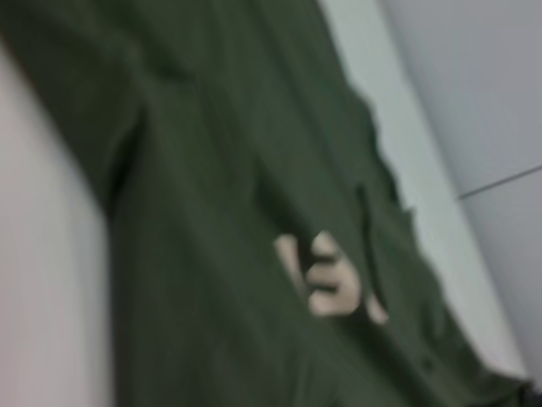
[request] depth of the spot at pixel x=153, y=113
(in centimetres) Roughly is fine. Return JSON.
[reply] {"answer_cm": 30}
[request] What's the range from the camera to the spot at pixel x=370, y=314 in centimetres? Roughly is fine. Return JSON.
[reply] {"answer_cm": 42}
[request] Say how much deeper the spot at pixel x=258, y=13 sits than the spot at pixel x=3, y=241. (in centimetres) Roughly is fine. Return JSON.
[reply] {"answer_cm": 30}
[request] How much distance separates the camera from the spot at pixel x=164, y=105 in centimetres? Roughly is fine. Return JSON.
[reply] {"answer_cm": 31}
